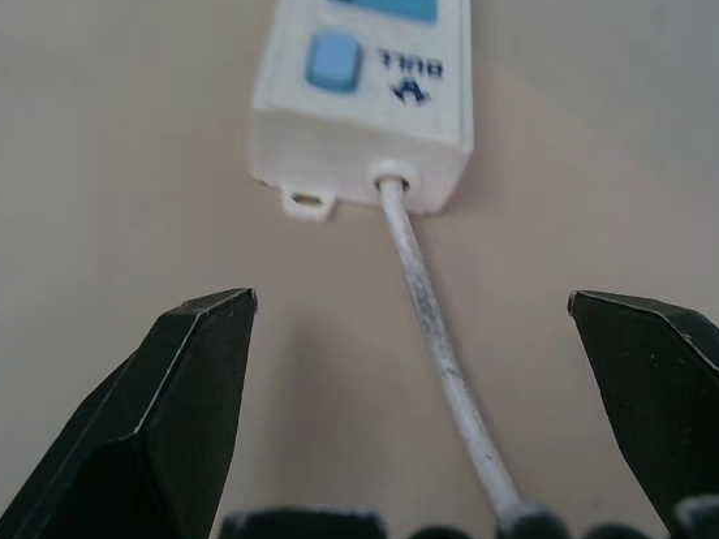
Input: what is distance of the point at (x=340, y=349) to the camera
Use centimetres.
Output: Approximately 14 cm.
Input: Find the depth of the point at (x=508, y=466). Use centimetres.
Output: 13 cm or so.
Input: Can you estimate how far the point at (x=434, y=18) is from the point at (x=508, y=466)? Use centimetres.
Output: 14 cm or so.
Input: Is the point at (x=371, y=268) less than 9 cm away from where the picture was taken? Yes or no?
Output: no
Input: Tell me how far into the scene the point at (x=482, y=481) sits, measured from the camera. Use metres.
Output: Looks like 0.13 m.
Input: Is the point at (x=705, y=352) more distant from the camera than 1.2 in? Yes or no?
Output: yes
